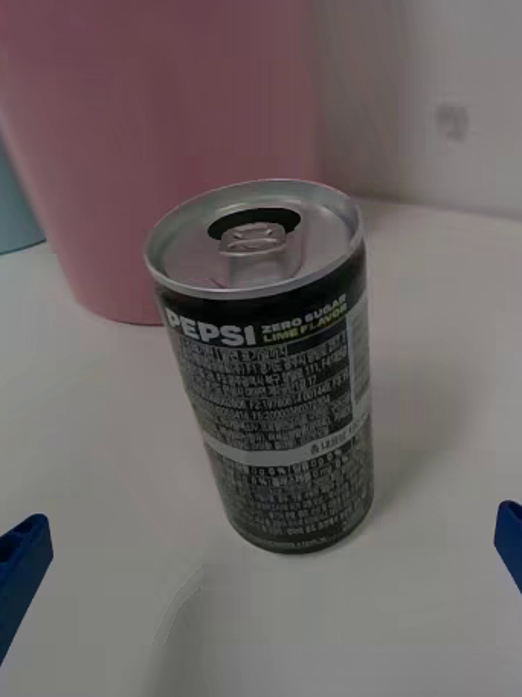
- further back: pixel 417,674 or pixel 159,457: Pixel 159,457.
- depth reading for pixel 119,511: 21 cm.
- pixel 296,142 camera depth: 27 cm.
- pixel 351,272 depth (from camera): 14 cm.
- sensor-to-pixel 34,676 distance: 17 cm.
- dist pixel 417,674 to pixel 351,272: 11 cm.
